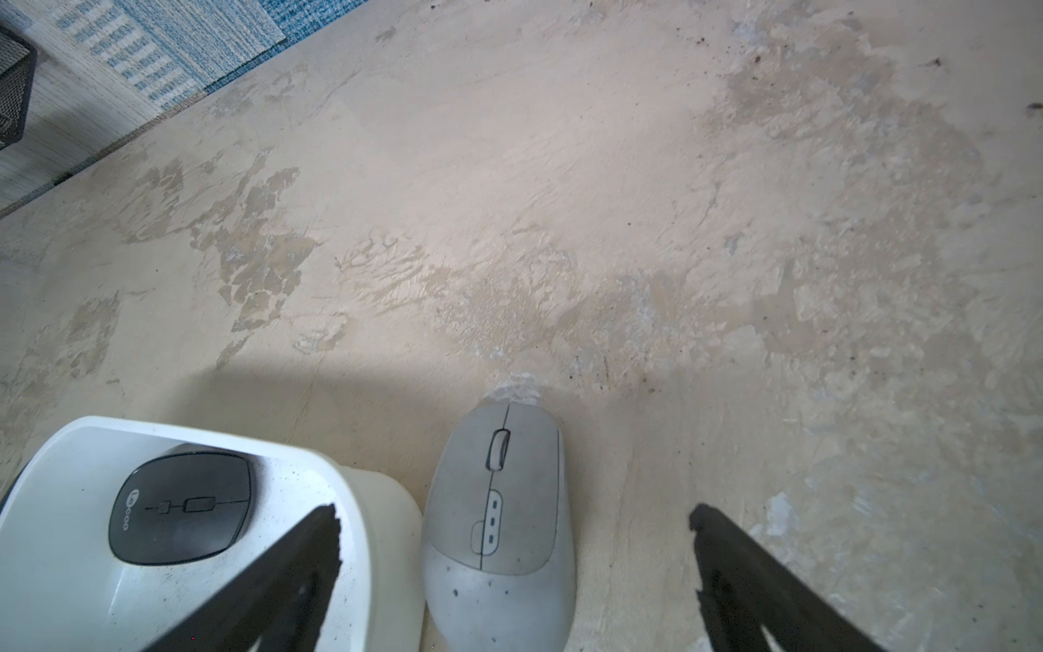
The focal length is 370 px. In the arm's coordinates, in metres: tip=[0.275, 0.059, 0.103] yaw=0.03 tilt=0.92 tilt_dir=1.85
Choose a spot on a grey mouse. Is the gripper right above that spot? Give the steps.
Grey mouse: at (498, 508)
Going straight down, the gripper lands at: (564, 519)
Error right in the picture ≈ -0.026 m
Error up in the picture ≈ 0.004 m
Picture right, in the arm's axes = (cos(yaw), sin(yaw)) = (cos(0.03), sin(0.03)) = (1.000, 0.030)
Picture up, in the arm's axes = (-sin(yaw), cos(yaw)) = (-0.030, 1.000)
Move = error right × picture right + error up × picture up = -0.026 × (1.000, 0.030) + 0.004 × (-0.030, 1.000) = (-0.026, 0.003) m
New position = tip + move = (0.275, 0.059) + (-0.026, 0.003) = (0.249, 0.062) m
Length of the move = √((-0.026)² + 0.003²) = 0.026 m
Lined up (within 0.02 m)? 0.026 ≥ 0.02, so no
